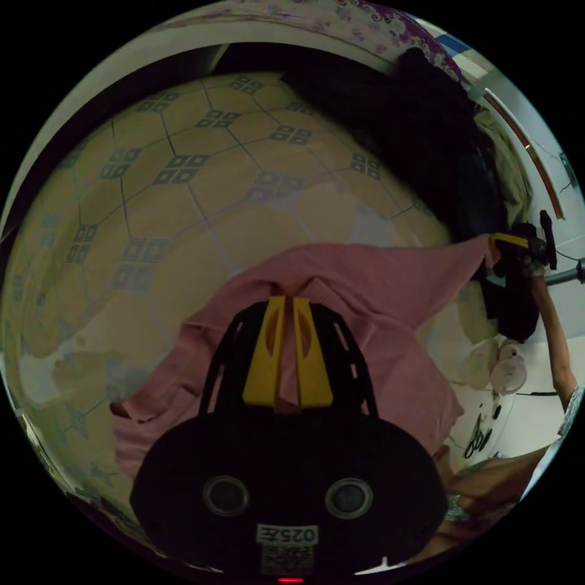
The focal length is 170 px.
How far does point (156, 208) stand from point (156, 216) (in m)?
0.01

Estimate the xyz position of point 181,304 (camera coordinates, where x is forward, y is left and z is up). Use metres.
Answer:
(0.151, 0.114, -0.006)

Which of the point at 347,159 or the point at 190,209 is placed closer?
the point at 190,209

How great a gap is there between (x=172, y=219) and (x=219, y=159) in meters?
0.11

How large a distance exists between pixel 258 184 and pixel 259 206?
0.04 m

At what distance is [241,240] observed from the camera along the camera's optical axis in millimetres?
174

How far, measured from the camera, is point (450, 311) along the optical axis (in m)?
0.22

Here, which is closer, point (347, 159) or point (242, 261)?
point (242, 261)

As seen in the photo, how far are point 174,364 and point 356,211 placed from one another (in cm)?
28.7

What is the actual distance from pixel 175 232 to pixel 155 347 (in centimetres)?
12.6

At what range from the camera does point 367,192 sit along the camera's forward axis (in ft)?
0.75

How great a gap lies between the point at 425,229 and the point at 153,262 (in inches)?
16.66

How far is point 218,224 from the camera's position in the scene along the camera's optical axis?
170mm

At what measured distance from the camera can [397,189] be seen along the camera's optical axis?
0.829ft

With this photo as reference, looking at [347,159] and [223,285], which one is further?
[347,159]

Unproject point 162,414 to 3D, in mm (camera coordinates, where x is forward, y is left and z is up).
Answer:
(122, 138, -121)

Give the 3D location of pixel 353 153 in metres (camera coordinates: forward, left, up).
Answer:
(0.242, -0.109, 0.270)

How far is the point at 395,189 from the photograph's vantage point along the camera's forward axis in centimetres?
25.2

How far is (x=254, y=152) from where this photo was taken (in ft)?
0.64

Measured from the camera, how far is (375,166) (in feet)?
0.82

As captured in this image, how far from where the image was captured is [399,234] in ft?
0.75
